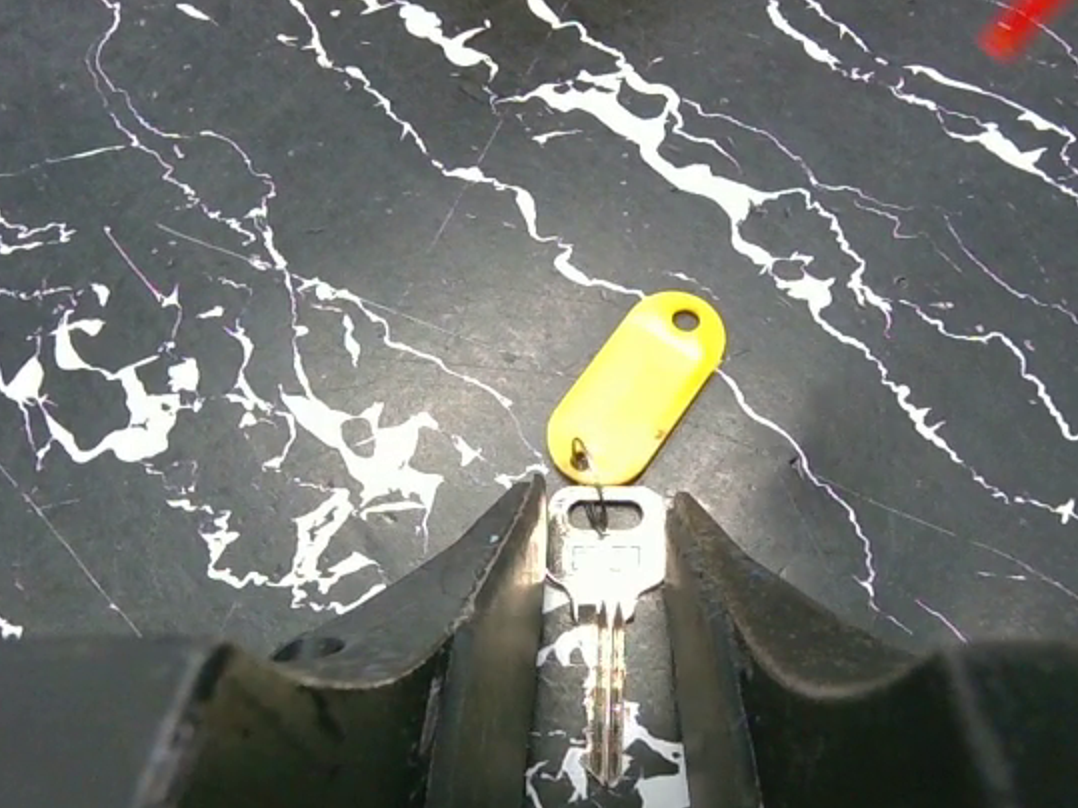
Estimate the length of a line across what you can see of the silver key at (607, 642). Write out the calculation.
True size ≈ 5.3 cm
Opposite edges: (607, 489), (607, 785)
Apparent size = 785 - 489 = 296 px
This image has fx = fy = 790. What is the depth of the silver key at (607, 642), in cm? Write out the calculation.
Depth = focal length · true size / apparent size = 790 · 5.3 / 296 = 14.1 cm
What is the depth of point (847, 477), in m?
0.158
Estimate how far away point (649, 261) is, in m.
0.177
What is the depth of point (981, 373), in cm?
16.7
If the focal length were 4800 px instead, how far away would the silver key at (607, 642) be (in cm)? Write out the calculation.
Depth = focal length · true size / apparent size = 4800 · 5.3 / 296 = 85.9 cm
